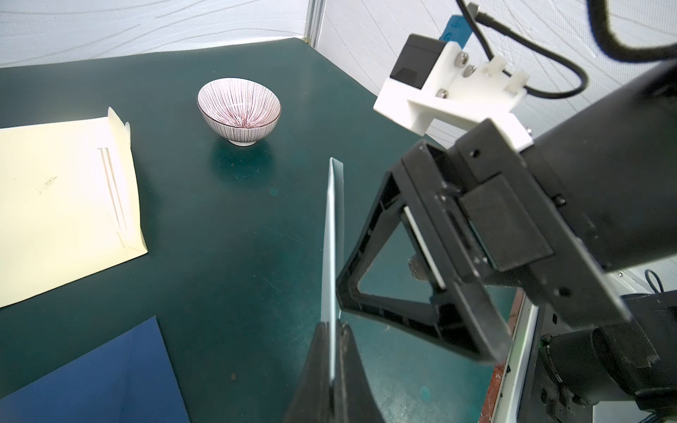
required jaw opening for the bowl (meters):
0.11
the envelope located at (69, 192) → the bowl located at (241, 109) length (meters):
0.23
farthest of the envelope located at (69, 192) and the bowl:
bowl
